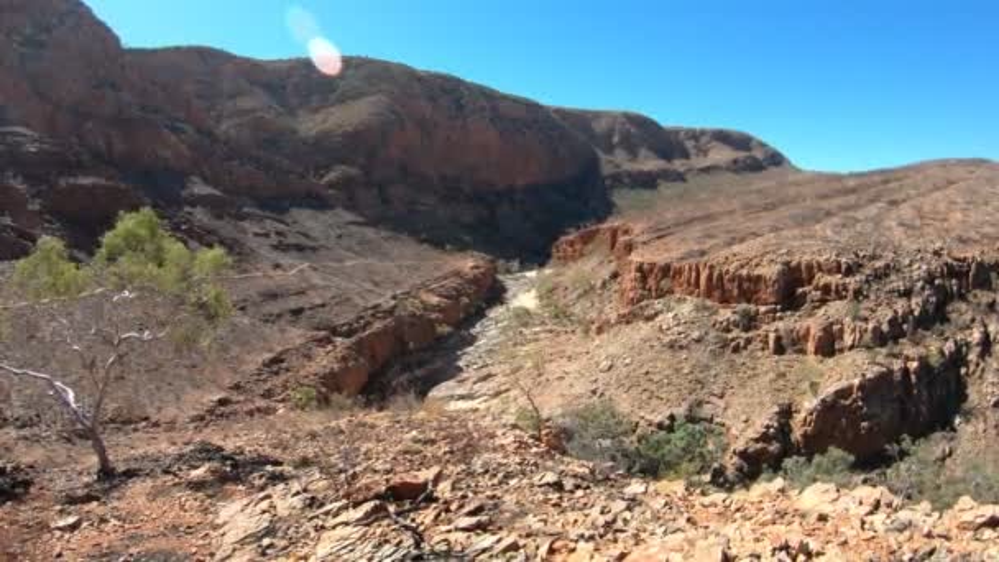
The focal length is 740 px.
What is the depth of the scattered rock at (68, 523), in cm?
875.0
